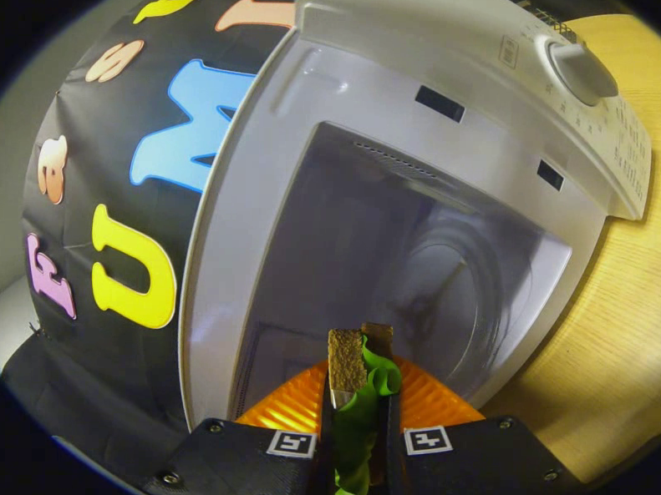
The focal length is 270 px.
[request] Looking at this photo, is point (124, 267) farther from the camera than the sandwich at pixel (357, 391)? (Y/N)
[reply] Y.
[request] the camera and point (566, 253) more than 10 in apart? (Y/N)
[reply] N.
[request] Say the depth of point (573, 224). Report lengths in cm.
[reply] 11.4 cm.
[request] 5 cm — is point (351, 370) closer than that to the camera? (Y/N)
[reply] N.
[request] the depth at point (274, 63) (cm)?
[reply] 8.0 cm.
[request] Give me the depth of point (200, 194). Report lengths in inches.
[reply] 20.8 in.
